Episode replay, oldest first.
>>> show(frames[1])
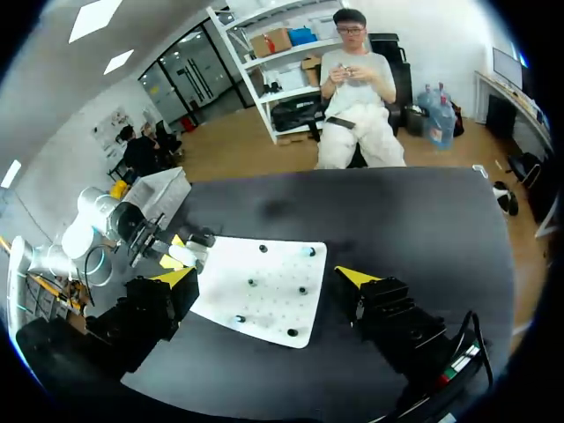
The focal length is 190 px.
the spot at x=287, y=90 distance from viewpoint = 154.4 cm.
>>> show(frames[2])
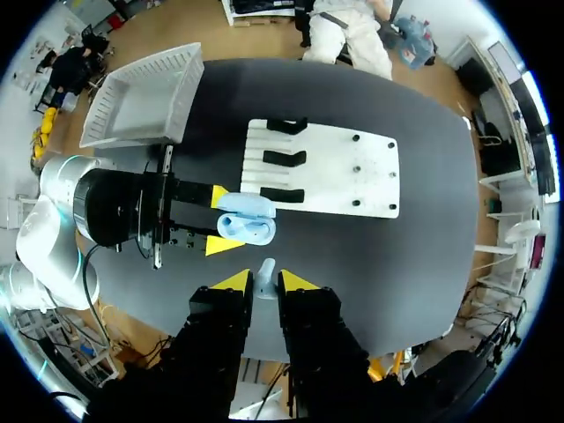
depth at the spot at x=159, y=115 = 33.8 cm.
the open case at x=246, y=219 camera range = 15.4 cm.
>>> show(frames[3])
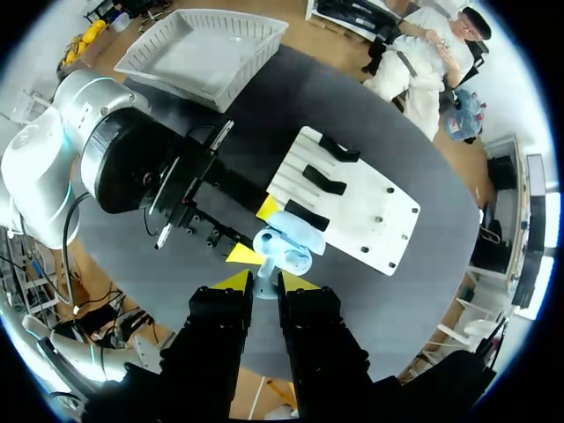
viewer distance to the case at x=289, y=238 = 14.1 cm.
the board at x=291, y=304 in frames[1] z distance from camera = 23.1 cm.
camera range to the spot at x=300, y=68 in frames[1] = 132.3 cm.
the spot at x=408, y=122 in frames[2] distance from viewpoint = 30.8 cm.
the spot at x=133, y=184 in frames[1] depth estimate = 262.5 cm.
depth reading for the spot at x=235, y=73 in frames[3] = 22.7 cm.
